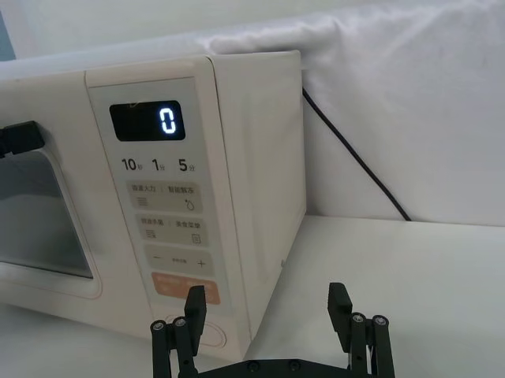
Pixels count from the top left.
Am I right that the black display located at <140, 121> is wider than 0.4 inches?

yes

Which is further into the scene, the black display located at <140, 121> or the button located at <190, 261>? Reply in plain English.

When the black display located at <140, 121> and the button located at <190, 261> are compared by camera distance, the farther is the button.

